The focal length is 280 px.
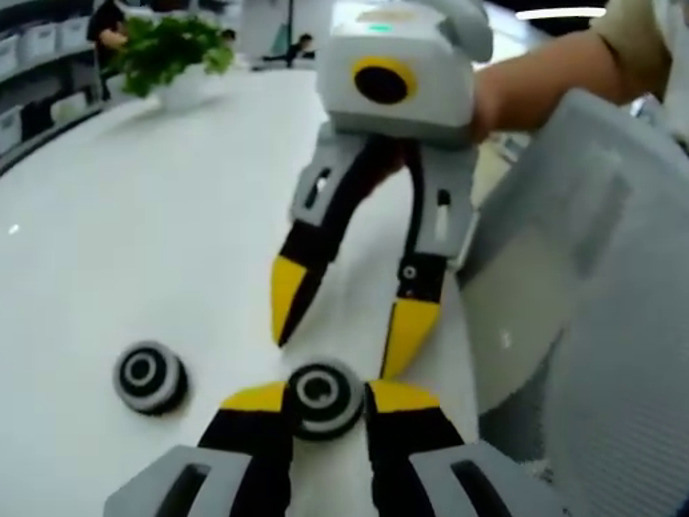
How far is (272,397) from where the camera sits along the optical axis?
0.310 feet

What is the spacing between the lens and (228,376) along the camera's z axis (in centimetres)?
14.1

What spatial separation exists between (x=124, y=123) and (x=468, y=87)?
859 mm

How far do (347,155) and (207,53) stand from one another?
659mm

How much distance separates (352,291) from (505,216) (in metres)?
0.15

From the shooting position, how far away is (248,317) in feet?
0.57

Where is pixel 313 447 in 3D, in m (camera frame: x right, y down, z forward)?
(-0.013, 0.094, 0.119)

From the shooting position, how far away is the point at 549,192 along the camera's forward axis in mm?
182

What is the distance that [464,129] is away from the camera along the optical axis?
4.61 inches

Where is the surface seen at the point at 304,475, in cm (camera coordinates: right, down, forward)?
(-1.7, 10.5, 10.7)

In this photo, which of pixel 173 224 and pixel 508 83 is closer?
pixel 508 83

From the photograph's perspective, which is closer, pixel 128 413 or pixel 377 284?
pixel 128 413

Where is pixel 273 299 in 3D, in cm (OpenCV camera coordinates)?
(-3.8, 2.2, 14.9)

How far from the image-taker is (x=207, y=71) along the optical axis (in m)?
0.58

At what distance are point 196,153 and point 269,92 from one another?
21.54 inches

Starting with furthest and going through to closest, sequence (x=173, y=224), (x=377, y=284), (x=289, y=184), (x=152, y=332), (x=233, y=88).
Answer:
(x=233, y=88), (x=289, y=184), (x=173, y=224), (x=377, y=284), (x=152, y=332)

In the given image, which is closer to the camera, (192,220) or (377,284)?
(377,284)

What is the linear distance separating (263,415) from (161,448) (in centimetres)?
8.3

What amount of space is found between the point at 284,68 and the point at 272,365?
2072 mm

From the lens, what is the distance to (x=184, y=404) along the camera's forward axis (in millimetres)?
122

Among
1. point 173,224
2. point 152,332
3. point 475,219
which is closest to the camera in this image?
point 475,219

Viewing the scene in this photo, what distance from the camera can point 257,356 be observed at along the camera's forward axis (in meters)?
0.15

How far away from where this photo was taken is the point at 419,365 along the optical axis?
0.524 feet
